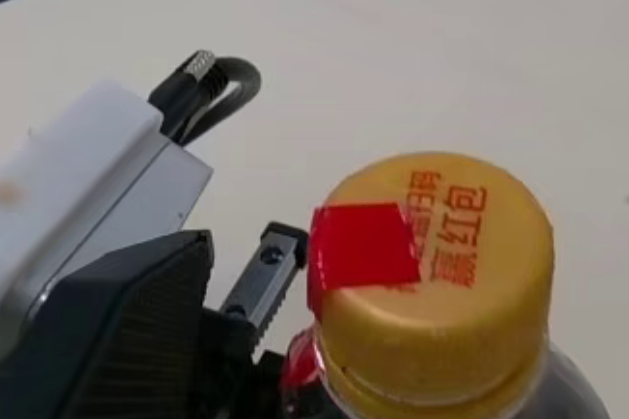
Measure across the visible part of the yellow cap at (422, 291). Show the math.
Real size ≈ 2.3 cm
Opposite edges: (345, 288), (548, 298)
Size in the image = √((548 − 345)² + (298 − 288)²) = 203 px
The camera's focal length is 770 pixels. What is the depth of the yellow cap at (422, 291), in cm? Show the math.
Distance from the camera = focal length × real size ÷ size in the image = 770 × 2.3 ÷ 203 = 8.7 cm
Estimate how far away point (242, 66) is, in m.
0.17
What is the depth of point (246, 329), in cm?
15.8
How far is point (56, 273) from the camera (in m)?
0.12
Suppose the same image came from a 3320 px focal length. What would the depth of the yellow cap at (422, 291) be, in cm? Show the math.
Distance from the camera = focal length × real size ÷ size in the image = 3320 × 2.3 ÷ 203 = 37.6 cm
